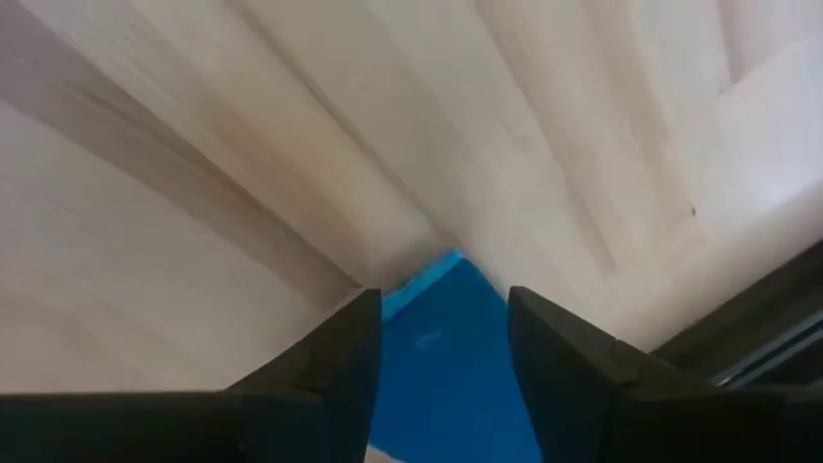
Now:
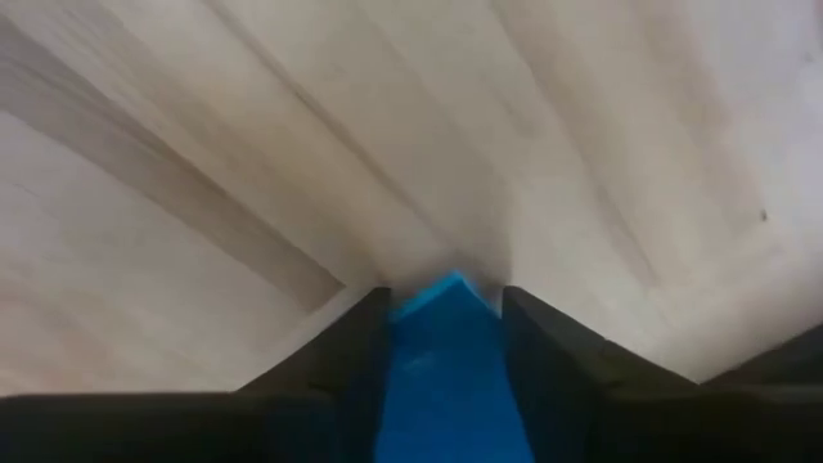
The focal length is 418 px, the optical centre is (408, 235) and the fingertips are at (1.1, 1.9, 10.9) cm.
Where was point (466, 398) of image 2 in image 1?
[465, 375]
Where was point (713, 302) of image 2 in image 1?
[655, 283]
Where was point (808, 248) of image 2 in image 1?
[723, 237]
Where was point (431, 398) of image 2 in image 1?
[436, 378]
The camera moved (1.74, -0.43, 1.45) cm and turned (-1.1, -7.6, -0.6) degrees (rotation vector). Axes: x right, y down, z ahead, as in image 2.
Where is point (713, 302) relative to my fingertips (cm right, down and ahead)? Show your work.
In image 1: (655, 283)
Lens distortion: small
Without the rotation = (655, 283) rotated by (1.1, 7.6, 0.6) degrees = (735, 282)
Parallax in x = 735 - 713 = 22 px
Pixels from centre = 735 - 408 = 327 px
Depth = (focal length · move right - pixels from centre · move ahead) / parallax = (418 · 1.74 - 327 · 1.45) / 22 = (727.32 - 474.15) / 22 = 253.17 / 22 = 11.5 cm
Right of the camera = (x - centre x) · depth / focal length = (713 - 408) · 11.5 / 418 = 8.4 cm
Down from the camera = (y - centre y) · depth / focal length = (302 - 235) · 11.5 / 418 = 1.8 cm
From the fingertips = (right, down, depth) - fingertips = (8.4, 1.8, 11.5) - (1.1, 1.9, 10.9) = (7.3, -0.1, 0.6) cm
Between the fingers? no
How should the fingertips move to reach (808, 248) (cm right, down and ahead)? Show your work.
In image 1: (723, 237)
Lens distortion: small
Without the rotation = (723, 237) rotated by (1.1, 7.6, 0.6) degrees = (820, 233)
Parallax in y = 233 - 248 = -15 px
Pixels from centre = 233 - 235 = -2 px
Depth = (focal length · move down - pixels from centre · move ahead) / parallax = (418 · (-0.43) - (-2) · 1.45) / (-15) = (-179.74 - (-2.9)) / (-15) = -176.84 / (-15) = 11.8 cm
Right of the camera = (x - centre x) · depth / focal length = (808 - 408) · 11.8 / 418 = 11.3 cm
Down from the camera = (y - centre y) · depth / focal length = (248 - 235) · 11.8 / 418 = 0.4 cm
From the fingertips = (right, down, depth) - fingertips = (11.3, 0.4, 11.8) - (1.1, 1.9, 10.9) = (10.2, -1.5, 0.9) cm
Between the fingers? no
